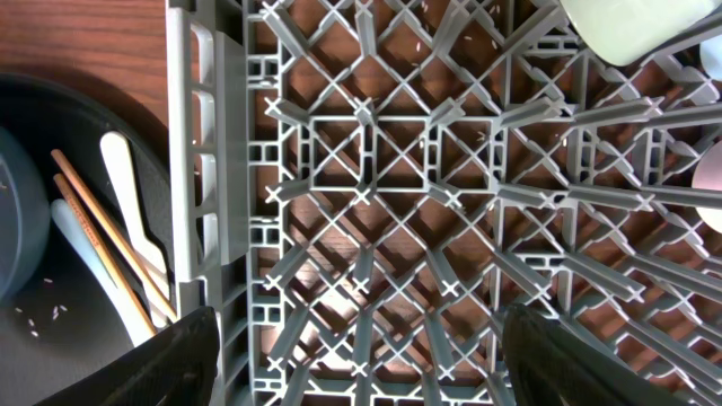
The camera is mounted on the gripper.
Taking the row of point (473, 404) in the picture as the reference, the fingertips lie above it.
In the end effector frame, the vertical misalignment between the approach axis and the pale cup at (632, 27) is 0.075 meters up.
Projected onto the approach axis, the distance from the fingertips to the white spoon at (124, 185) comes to 0.211 meters.
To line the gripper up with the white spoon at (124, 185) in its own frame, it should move 0.198 meters left and 0.044 meters down.
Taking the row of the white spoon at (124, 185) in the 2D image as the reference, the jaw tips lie below it.
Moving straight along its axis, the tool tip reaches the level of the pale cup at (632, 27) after 0.132 meters.
